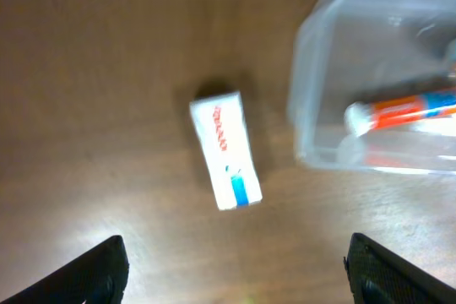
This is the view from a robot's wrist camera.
finger alignment to the container at 372,43 ... Right: 134 millimeters; up: 50 millimeters
the container at 372,43 distance from viewpoint ... 275 millimeters
